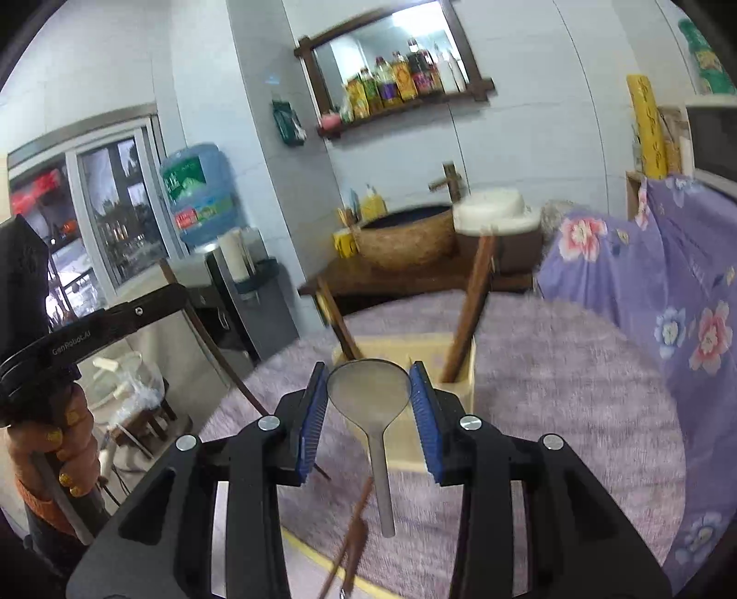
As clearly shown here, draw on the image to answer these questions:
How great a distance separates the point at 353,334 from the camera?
627mm

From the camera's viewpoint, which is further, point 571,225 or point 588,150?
point 588,150

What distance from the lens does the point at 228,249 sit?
34.39 inches

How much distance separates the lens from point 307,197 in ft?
3.60

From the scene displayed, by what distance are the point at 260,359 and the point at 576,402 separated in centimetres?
107.4

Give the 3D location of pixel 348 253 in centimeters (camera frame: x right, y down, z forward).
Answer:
(-9.2, -19.1, 121.7)

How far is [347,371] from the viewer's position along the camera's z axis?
0.380ft

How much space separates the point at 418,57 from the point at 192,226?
1042mm

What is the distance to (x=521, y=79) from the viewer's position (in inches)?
27.77

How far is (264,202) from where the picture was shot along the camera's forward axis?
3.249 ft

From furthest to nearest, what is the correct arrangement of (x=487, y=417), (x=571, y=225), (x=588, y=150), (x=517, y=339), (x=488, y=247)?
(x=588, y=150) > (x=571, y=225) > (x=517, y=339) > (x=487, y=417) > (x=488, y=247)

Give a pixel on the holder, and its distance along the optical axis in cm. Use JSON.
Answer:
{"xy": [463, 384], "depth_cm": 21.0}

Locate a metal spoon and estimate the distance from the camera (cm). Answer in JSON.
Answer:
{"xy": [369, 389], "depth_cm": 11.2}

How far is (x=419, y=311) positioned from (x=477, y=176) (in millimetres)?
701

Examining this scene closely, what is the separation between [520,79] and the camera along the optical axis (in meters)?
0.71

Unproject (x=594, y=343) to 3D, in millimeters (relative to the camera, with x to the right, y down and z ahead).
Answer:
(371, 76, 352)

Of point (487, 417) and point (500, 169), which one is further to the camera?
point (500, 169)

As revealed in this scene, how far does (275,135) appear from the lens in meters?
0.92

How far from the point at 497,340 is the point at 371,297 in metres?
0.64
